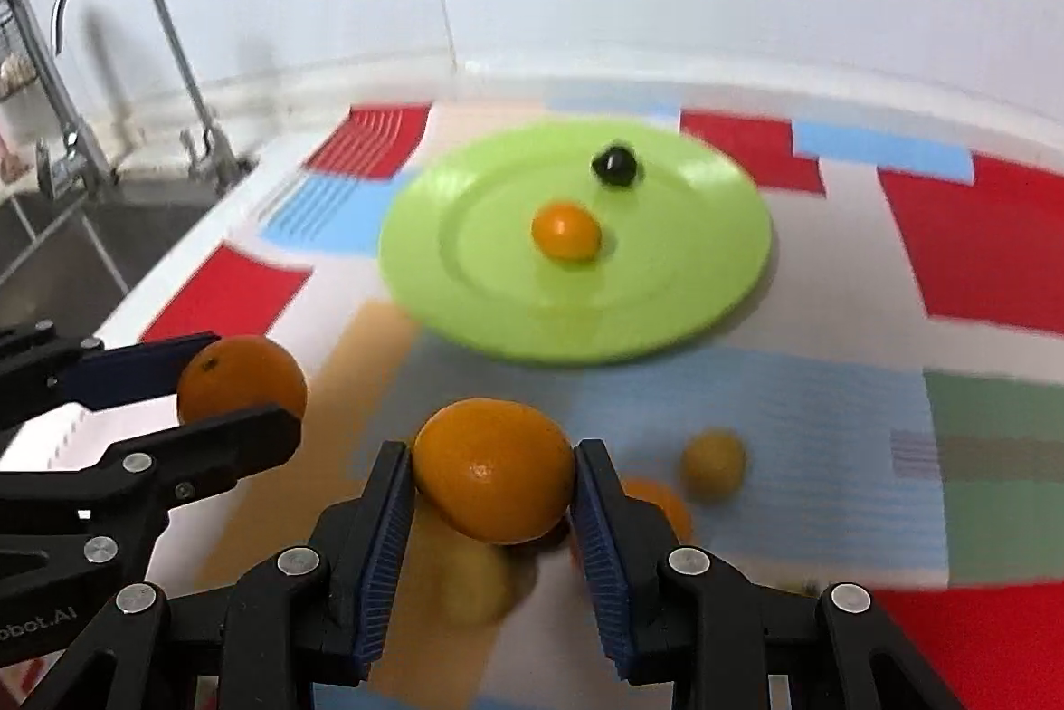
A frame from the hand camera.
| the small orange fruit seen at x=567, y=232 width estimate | 1.4 inches |
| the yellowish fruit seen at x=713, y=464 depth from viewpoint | 7.1 inches |
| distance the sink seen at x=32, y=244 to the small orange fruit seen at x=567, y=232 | 26.5 inches |
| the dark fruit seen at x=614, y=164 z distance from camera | 12.8 inches |
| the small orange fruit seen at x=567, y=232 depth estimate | 10.9 inches |
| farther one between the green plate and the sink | The sink |
